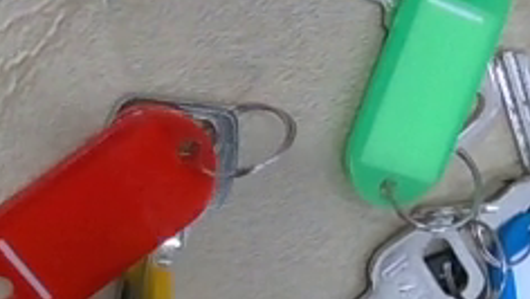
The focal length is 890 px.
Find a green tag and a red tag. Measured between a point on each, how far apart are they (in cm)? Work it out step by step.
Green tag: pixel (450, 21), depth: about 15.2 cm
Red tag: pixel (140, 180), depth: about 14.2 cm
Gap in the image plane: about 6.0 cm
Depth gap = 15.2 - 14.2 = 1.0 cm
Distance = sqrt(gap in the image plane^2 + depth gap^2) = sqrt(6.0^2 + 1.0^2) = 6.1 cm
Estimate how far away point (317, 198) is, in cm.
16.3
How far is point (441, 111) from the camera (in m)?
0.159
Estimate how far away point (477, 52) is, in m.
0.157
